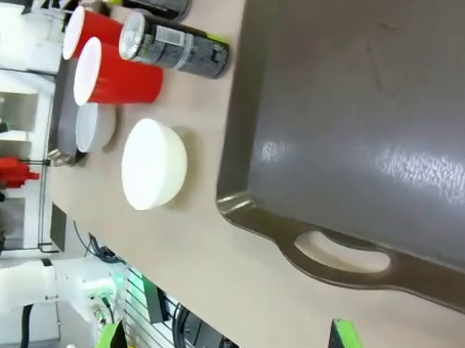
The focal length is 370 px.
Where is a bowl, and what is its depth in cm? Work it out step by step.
Pixel: (154, 160)
Edges: (154, 120), (154, 207)
Size in the image = 207 - 120 = 87 px
True size ≈ 10.3 cm
Distance from the camera = focal length × true size / size in the image = 370 × 10.3 / 87 = 43.8 cm
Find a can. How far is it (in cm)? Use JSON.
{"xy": [154, 41], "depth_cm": 32.8}
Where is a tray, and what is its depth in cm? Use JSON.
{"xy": [386, 133], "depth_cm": 25.1}
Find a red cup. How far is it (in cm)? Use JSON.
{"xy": [107, 78], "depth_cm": 44.1}
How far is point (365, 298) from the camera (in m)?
0.271
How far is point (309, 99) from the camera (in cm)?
30.5
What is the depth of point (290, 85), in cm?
32.1
